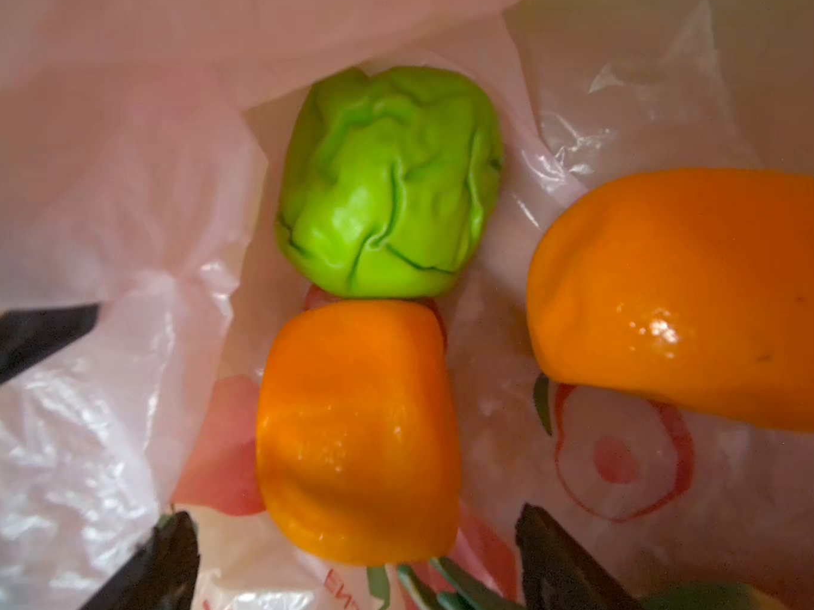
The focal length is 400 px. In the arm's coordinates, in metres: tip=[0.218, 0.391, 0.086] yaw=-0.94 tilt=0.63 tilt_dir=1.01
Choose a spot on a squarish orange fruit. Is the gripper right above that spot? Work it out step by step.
Squarish orange fruit: pixel (359, 432)
Spot straight below the gripper: (361, 519)
Error right in the image: about 0.000 m
Error up in the image: about 0.020 m
Image right, in the arm's axes = (cos(yaw), sin(yaw)) = (cos(-0.94), sin(-0.94)) = (0.590, -0.808)
Image up, in the arm's axes = (-sin(yaw), cos(yaw)) = (0.808, 0.590)
Move = error right * image right + error up * image up = 0.000 * (0.590, -0.808) + 0.020 * (0.808, 0.590) = (0.016, 0.012) m
Target = tip + move = (0.218, 0.391) + (0.016, 0.012) = (0.234, 0.403) m
Length of the move = sqrt(0.016^2 + 0.012^2) = 0.02000 m
Lined up (within 0.02 m)? 0.02000 >= 0.02, so no
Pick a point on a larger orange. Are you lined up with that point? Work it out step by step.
Larger orange: pixel (718, 301)
Spot straight below the gripper: (361, 519)
Error right in the image: about 0.076 m
Error up in the image: about 0.048 m
Image right, in the arm's axes = (cos(yaw), sin(yaw)) = (cos(-0.94), sin(-0.94)) = (0.590, -0.808)
Image up, in the arm's axes = (-sin(yaw), cos(yaw)) = (0.808, 0.590)
Move = error right * image right + error up * image up = 0.076 * (0.590, -0.808) + 0.048 * (0.808, 0.590) = (0.084, -0.033) m
Target = tip + move = (0.218, 0.391) + (0.084, -0.033) = (0.302, 0.358) m
Length of the move = sqrt(0.084^2 + (-0.033)^2) = 0.090 m
Lined up (within 0.02 m)? 0.090 >= 0.02, so no
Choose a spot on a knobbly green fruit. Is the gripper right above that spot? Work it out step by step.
Knobbly green fruit: pixel (389, 181)
Spot straight below the gripper: (361, 519)
Error right in the image: about 0.009 m
Error up in the image: about 0.082 m
Image right, in the arm's axes = (cos(yaw), sin(yaw)) = (cos(-0.94), sin(-0.94)) = (0.590, -0.808)
Image up, in the arm's axes = (-sin(yaw), cos(yaw)) = (0.808, 0.590)
Move = error right * image right + error up * image up = 0.009 * (0.590, -0.808) + 0.082 * (0.808, 0.590) = (0.072, 0.041) m
Target = tip + move = (0.218, 0.391) + (0.072, 0.041) = (0.290, 0.432) m
Length of the move = sqrt(0.072^2 + 0.041^2) = 0.083 m
Lined up (within 0.02 m)? 0.083 >= 0.02, so no
